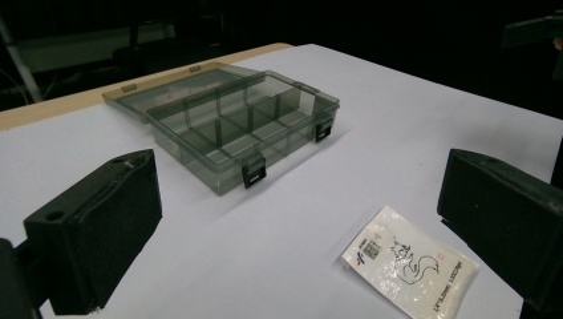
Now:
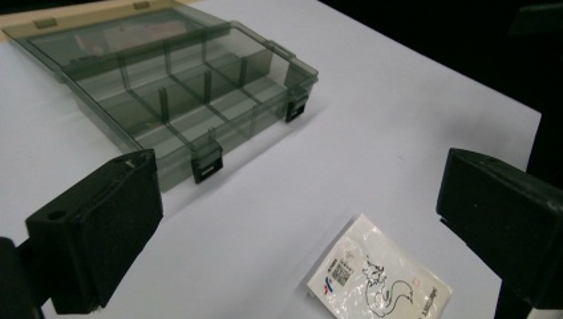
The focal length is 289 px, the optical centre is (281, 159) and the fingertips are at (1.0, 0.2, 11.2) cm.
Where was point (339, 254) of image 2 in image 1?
[368, 235]
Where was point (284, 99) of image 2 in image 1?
[312, 121]
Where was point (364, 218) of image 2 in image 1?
[389, 209]
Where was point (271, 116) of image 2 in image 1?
[303, 139]
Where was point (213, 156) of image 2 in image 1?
[258, 165]
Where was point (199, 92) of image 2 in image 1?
[244, 125]
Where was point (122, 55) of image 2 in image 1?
[186, 100]
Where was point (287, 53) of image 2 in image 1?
[312, 89]
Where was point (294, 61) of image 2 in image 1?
[318, 94]
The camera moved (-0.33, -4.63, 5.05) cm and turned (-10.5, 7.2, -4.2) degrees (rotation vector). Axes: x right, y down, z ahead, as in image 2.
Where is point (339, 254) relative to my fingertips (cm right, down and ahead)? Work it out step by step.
Same point in image 1: (368, 235)
Lens distortion: small
Corrected for the turn = (368, 235) rotated by (10.5, -7.2, 4.2) degrees = (324, 184)
Disparity in y = 184 − 254 = -70 px
Pixels from centre = 184 − 159 = 25 px
Depth = (focal length × move down − pixels from centre × move ahead) / disparity = (289 × (-4.63) − 25 × 5.05) / (-70) = (-1338.07 − 126.25) / (-70) = -1464.32 / (-70) = 20.9 cm
Right of the camera = (x − centre x) × depth / focal length = (339 − 281) × 20.9 / 289 = 4.2 cm
Down from the camera = (y − centre y) × depth / focal length = (254 − 159) × 20.9 / 289 = 6.9 cm
From the fingertips = (right, down, depth) − fingertips = (4.2, 6.9, 20.9) − (1.0, 0.2, 11.2) = (3.2, 6.7, 9.7) cm
Between the fingers? no
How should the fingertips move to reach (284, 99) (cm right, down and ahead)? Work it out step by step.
Same point in image 1: (312, 121)
Lens distortion: small
Corrected for the turn = (312, 121) rotated by (10.5, -7.2, 4.2) degrees = (281, 67)
Disparity in y = 67 − 99 = -32 px
Pixels from centre = 67 − 159 = -92 px
Depth = (focal length × move down − pixels from centre × move ahead) / disparity = (289 × (-4.63) − (-92) × 5.05) / (-32) = (-1338.07 − (-464.6)) / (-32) = -873.47 / (-32) = 27.3 cm
Right of the camera = (x − centre x) × depth / focal length = (284 − 281) × 27.3 / 289 = 0.3 cm
Down from the camera = (y − centre y) × depth / focal length = (99 − 159) × 27.3 / 289 = -5.7 cm
From the fingertips = (right, down, depth) − fingertips = (0.3, -5.7, 27.3) − (1.0, 0.2, 11.2) = (-0.7, -5.9, 16.1) cm
Between the fingers? no
